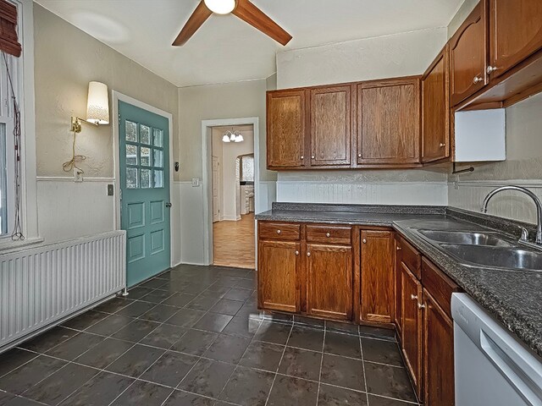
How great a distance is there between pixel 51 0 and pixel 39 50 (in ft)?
1.28

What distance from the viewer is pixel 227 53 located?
318 centimetres

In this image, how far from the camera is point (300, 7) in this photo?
7.59 feet

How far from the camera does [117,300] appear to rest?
295 centimetres

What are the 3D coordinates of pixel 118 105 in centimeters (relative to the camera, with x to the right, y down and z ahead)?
(-165, -106, 312)

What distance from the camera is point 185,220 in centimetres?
428

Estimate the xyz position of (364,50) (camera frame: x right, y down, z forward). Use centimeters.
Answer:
(92, -151, 284)

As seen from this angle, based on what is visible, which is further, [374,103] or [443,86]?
[374,103]

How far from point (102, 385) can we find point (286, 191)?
7.30 feet

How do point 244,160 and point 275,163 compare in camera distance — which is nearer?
point 275,163

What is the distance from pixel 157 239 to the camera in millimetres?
3793

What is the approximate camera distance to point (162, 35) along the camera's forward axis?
277 cm

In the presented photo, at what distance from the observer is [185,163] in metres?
4.25

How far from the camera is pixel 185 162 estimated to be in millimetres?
4250

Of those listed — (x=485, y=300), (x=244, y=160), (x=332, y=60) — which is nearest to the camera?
(x=485, y=300)

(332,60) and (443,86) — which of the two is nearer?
(443,86)

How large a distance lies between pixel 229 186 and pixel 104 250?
657 centimetres

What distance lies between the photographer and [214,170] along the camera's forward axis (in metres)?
8.50

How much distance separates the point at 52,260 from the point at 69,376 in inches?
37.4

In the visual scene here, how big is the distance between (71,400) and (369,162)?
8.78ft

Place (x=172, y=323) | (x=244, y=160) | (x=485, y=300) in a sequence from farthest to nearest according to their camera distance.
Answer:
(x=244, y=160) → (x=172, y=323) → (x=485, y=300)

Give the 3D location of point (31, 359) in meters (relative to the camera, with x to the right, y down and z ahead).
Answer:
(-1.60, 1.05, 1.93)

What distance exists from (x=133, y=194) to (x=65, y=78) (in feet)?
4.32
